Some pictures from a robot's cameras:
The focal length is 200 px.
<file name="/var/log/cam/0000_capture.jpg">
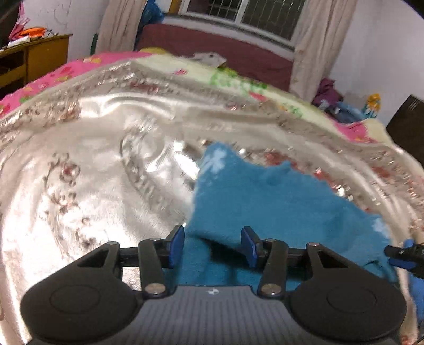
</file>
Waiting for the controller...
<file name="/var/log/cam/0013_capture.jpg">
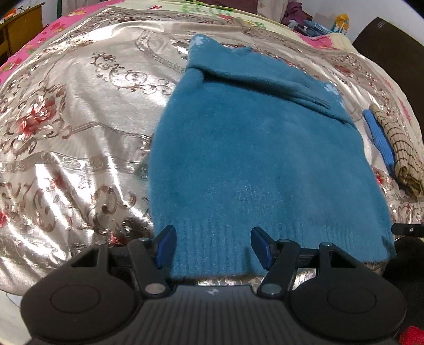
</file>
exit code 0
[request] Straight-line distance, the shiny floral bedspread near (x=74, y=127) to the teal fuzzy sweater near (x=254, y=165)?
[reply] Straight line: 0.235 meters.
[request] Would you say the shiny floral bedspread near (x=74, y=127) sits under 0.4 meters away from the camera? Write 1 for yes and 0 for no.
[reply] 1
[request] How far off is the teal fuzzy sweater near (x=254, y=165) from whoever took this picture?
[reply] It's roughly 0.233 meters from the lens.
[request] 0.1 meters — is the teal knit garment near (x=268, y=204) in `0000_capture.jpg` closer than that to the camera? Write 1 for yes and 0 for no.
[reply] 0
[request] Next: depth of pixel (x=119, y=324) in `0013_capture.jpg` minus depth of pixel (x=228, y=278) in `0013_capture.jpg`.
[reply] Something like -0.122 meters.
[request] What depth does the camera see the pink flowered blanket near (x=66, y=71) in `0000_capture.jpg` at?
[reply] 0.481 meters.
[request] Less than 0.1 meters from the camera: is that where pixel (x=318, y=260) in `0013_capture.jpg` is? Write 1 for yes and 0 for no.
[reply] 1
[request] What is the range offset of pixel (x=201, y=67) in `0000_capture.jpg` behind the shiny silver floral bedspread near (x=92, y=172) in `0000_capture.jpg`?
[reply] That's about 0.735 meters.
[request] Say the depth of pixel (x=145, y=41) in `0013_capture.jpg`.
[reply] Somewhere near 0.354 meters.
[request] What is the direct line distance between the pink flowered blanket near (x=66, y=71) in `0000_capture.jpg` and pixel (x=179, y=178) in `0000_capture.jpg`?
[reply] Best guess: 0.666 meters.
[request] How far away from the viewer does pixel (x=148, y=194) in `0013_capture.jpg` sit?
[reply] Maybe 0.173 meters.
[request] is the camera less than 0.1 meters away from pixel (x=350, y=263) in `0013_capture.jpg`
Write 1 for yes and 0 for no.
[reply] 1
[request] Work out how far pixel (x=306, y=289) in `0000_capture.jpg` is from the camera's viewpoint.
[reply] Roughly 0.056 meters.
